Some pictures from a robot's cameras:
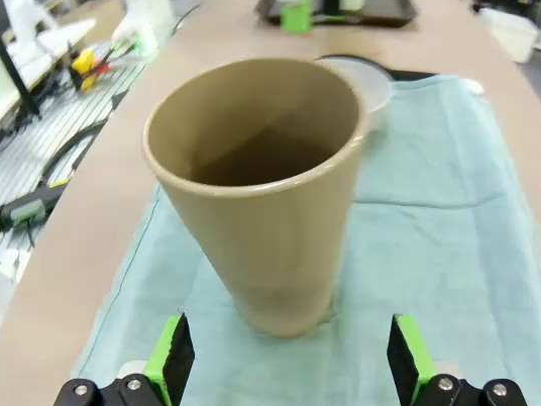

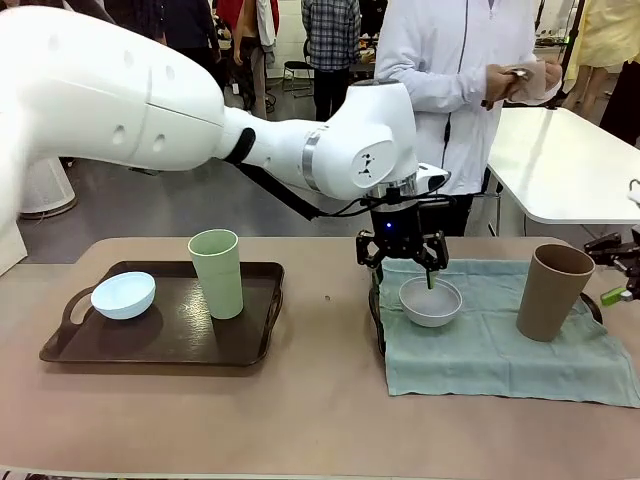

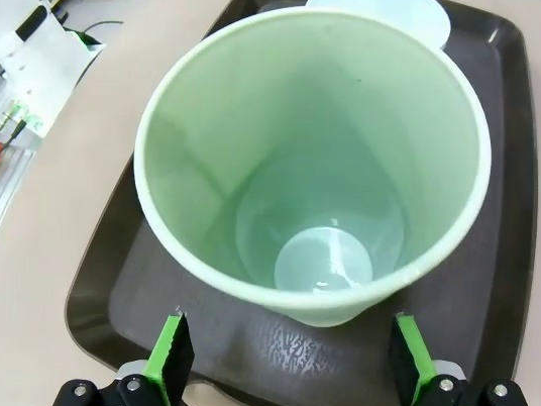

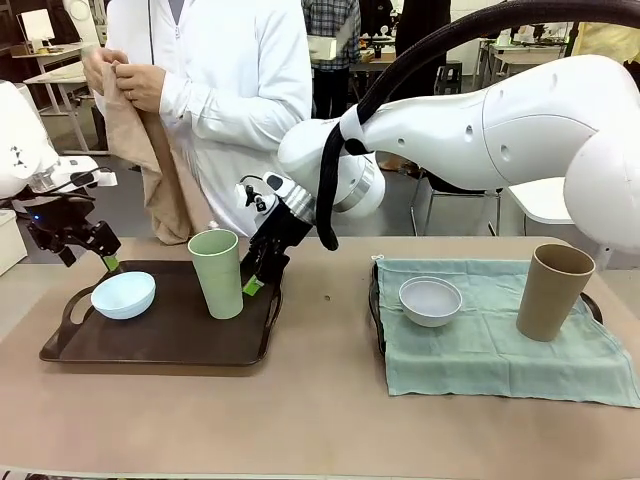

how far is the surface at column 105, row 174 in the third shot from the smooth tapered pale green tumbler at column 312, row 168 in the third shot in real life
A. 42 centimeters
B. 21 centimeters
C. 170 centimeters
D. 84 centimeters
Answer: B. 21 centimeters
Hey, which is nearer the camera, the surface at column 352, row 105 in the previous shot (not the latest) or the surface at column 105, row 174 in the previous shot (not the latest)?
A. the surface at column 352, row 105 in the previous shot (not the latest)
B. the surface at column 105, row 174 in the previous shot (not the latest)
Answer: A. the surface at column 352, row 105 in the previous shot (not the latest)
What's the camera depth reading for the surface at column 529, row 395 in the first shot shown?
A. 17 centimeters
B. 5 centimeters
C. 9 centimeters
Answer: A. 17 centimeters
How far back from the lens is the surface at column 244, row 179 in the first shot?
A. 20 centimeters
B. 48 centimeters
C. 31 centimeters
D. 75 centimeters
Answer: A. 20 centimeters
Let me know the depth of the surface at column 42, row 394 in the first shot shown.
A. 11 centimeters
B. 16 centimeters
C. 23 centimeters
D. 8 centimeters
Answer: C. 23 centimeters
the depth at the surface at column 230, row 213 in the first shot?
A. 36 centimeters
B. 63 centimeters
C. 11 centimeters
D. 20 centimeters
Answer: C. 11 centimeters
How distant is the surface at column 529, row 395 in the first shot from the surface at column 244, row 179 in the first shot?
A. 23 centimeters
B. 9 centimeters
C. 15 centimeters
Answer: A. 23 centimeters
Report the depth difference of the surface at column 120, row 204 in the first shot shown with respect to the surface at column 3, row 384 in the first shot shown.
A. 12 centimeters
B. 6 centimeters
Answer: A. 12 centimeters
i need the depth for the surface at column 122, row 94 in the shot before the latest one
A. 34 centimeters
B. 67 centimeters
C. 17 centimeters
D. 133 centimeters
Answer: A. 34 centimeters
